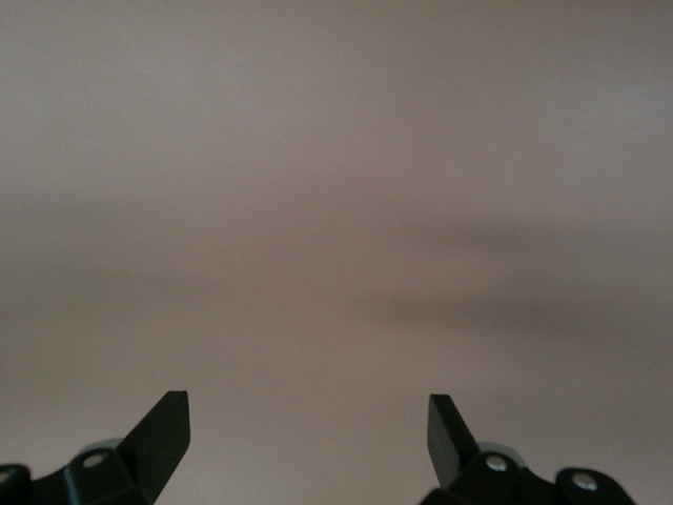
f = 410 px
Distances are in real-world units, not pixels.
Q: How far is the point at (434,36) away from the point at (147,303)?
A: about 0.435 m
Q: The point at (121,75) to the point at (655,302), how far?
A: about 0.632 m
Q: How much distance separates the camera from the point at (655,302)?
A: about 0.451 m
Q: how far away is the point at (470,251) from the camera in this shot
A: about 0.449 m
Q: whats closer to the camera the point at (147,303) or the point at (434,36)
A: the point at (434,36)
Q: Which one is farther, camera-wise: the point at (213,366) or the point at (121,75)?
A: the point at (213,366)
